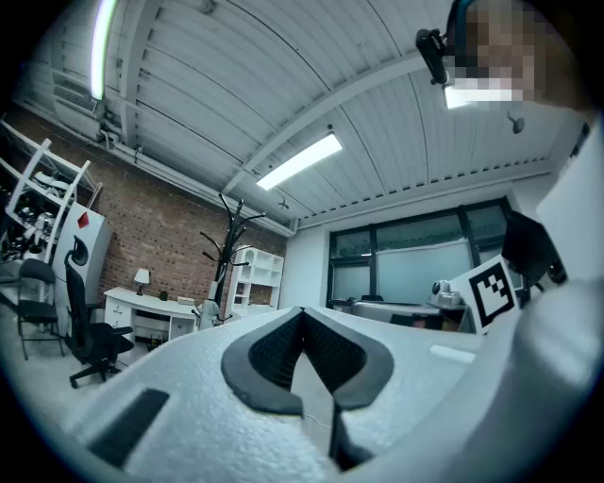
### Verify: the surface at <366, 191> has smaller depth from the camera than the stand at pixel <229, 251>. Return JSON.
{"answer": false}

### Find the distance between the surface at <269, 169> and the camera. (in m) A rough figure will do. Return JSON.
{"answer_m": 2.0}

### Farther one, the surface at <172, 284> or the surface at <347, 292>? Return JSON.
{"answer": "surface at <347, 292>"}

### From where the camera sits, does the surface at <174, 224> lie nearer than the surface at <240, 221>? Return JSON.
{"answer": true}

### I want to know how far the surface at <402, 289> is from the camera. (in m) A rough figure will do. Return JSON.
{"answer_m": 2.0}

### Tell me the distance between the surface at <366, 191> and the stand at pixel <229, 251>. (in m) A rough figure will do. Return JSON.
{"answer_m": 2.3}

